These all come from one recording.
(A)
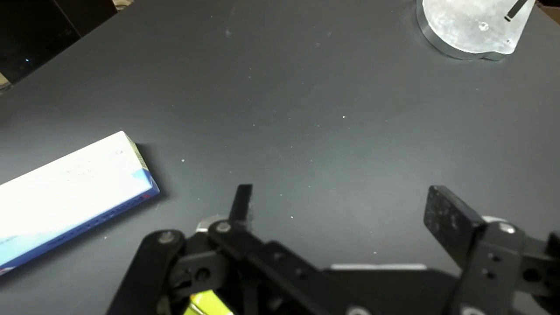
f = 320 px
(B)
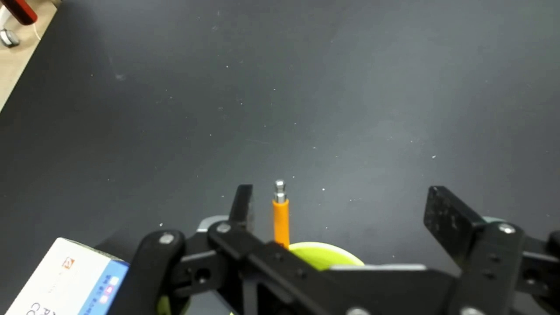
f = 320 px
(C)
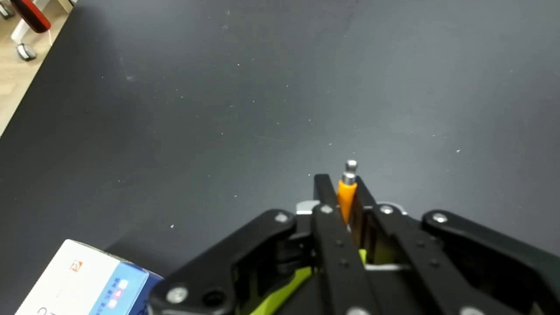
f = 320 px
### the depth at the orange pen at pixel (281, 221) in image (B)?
roughly 6.5 inches

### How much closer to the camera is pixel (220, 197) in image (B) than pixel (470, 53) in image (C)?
2.0 inches

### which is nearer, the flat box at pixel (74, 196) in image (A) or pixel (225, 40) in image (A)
the flat box at pixel (74, 196) in image (A)

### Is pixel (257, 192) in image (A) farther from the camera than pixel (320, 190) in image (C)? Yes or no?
yes

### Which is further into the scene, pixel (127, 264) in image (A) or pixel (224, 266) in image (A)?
pixel (127, 264) in image (A)

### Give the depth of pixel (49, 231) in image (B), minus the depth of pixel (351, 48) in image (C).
-3.0 inches

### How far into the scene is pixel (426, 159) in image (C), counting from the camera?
roughly 11.5 inches

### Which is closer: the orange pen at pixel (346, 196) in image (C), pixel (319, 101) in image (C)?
the orange pen at pixel (346, 196) in image (C)

